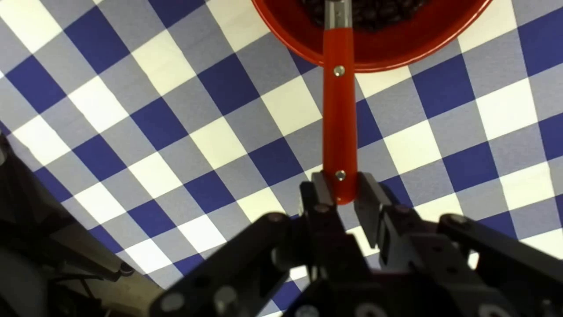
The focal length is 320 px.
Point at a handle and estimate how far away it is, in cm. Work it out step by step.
Location: (339, 98)
Edge pixels: (323, 115), (356, 115)
Apparent size = 356 - 323 = 33 px
Physical size ≈ 1.7 cm
Depth = focal length · physical size / apparent size = 320 · 1.7 / 33 = 16.5 cm
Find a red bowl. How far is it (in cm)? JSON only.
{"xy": [392, 47], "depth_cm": 22.6}
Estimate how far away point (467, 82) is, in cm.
26.9
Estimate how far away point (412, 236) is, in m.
0.105
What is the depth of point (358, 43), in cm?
23.9
